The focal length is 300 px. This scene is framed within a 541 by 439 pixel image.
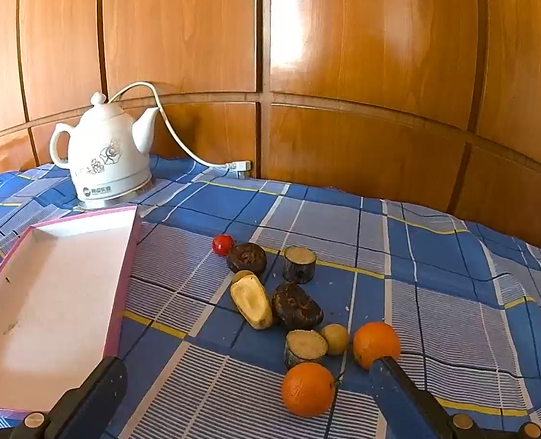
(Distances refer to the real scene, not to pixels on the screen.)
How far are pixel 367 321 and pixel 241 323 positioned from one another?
0.401 ft

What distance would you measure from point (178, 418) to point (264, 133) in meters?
0.489

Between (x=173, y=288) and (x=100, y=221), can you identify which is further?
(x=100, y=221)

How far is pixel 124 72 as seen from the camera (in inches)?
21.10

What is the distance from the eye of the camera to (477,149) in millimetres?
430

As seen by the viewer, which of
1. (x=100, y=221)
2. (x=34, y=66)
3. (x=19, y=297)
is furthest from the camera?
(x=34, y=66)

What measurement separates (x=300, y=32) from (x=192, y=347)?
494 millimetres

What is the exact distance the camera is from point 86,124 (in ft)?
1.330

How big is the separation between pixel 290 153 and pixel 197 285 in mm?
338

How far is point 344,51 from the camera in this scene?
429 millimetres

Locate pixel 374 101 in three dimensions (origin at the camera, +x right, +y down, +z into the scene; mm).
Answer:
(178, -207, 457)

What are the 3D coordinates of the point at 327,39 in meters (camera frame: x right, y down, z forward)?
(0.100, -0.310, 0.426)

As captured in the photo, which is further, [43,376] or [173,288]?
[173,288]

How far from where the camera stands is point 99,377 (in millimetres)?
73

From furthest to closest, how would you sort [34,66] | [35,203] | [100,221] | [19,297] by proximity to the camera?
[34,66], [35,203], [100,221], [19,297]

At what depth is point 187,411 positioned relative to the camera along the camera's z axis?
168 millimetres

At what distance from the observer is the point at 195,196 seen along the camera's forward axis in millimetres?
469

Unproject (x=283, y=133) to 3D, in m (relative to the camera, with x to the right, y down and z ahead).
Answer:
(0.026, -0.160, 0.530)

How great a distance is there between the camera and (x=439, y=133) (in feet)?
1.460

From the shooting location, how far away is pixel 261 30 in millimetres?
451

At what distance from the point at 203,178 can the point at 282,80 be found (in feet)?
0.766

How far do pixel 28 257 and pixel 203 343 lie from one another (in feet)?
0.979
